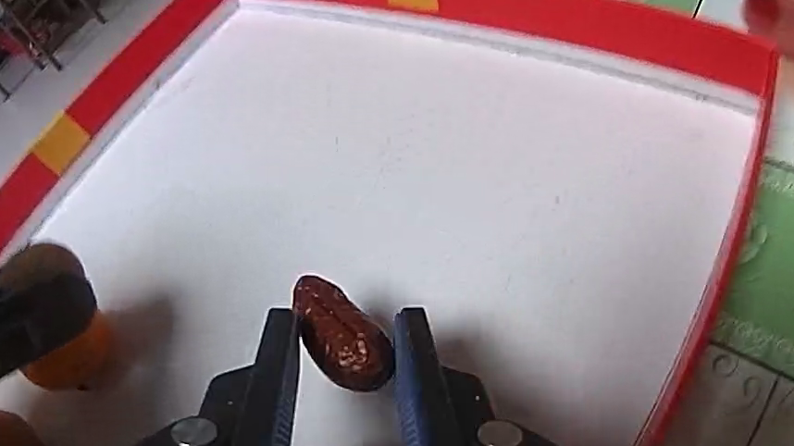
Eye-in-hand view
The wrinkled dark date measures 16mm across.
